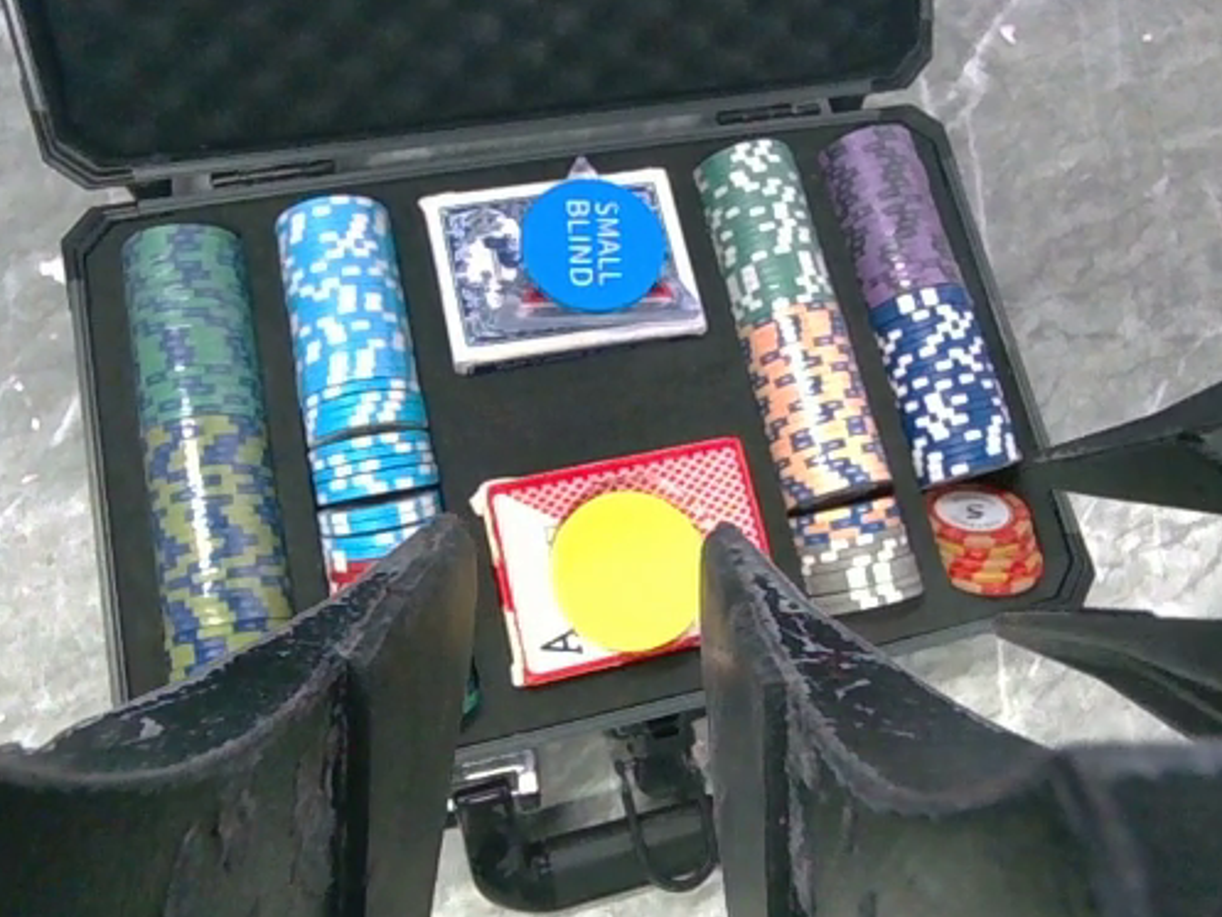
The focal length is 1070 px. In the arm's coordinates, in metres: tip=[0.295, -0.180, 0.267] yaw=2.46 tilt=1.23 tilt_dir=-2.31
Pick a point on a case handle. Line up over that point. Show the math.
Case handle: at (628, 832)
Spot straight below the gripper: (491, 688)
Gap right in the picture ≈ 0.047 m
Gap up in the picture ≈ -0.048 m
Picture right, in the arm's axes = (cos(yaw), sin(yaw)) = (cos(2.46), sin(2.46)) = (-0.777, 0.630)
Picture up, in the arm's axes = (-sin(yaw), cos(yaw)) = (-0.630, -0.777)
Move = gap right * picture right + gap up * picture up = 0.047 * (-0.777, 0.630) + (-0.048) * (-0.630, -0.777) = (-0.006, 0.067) m
New position = tip + move = (0.295, -0.180) + (-0.006, 0.067) = (0.289, -0.113) m
Length of the move = sqrt((-0.006)^2 + 0.067^2) = 0.067 m
Lined up before moving (within 0.02 m)? 0.067 >= 0.02, so no
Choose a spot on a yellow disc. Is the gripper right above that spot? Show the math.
Yellow disc: at (623, 574)
Spot straight below the gripper: (491, 688)
Gap right in the picture ≈ 0.034 m
Gap up in the picture ≈ 0.029 m
Picture right, in the arm's axes = (cos(yaw), sin(yaw)) = (cos(2.46), sin(2.46)) = (-0.777, 0.630)
Picture up, in the arm's axes = (-sin(yaw), cos(yaw)) = (-0.630, -0.777)
Move = gap right * picture right + gap up * picture up = 0.034 * (-0.777, 0.630) + 0.029 * (-0.630, -0.777) = (-0.045, -0.001) m
New position = tip + move = (0.295, -0.180) + (-0.045, -0.001) = (0.250, -0.181) m
Length of the move = sqrt((-0.045)^2 + (-0.001)^2) = 0.045 m
Lined up (within 0.02 m)? 0.045 >= 0.02, so no
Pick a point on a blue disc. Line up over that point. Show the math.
Blue disc: at (591, 242)
Spot straight below the gripper: (491, 688)
Gap right in the picture ≈ 0.021 m
Gap up in the picture ≈ 0.142 m
Picture right, in the arm's axes = (cos(yaw), sin(yaw)) = (cos(2.46), sin(2.46)) = (-0.777, 0.630)
Picture up, in the arm's axes = (-sin(yaw), cos(yaw)) = (-0.630, -0.777)
Move = gap right * picture right + gap up * picture up = 0.021 * (-0.777, 0.630) + 0.142 * (-0.630, -0.777) = (-0.106, -0.097) m
New position = tip + move = (0.295, -0.180) + (-0.106, -0.097) = (0.189, -0.277) m
Length of the move = sqrt((-0.106)^2 + (-0.097)^2) = 0.144 m
Lined up before moving (within 0.02 m)? 0.144 >= 0.02, so no
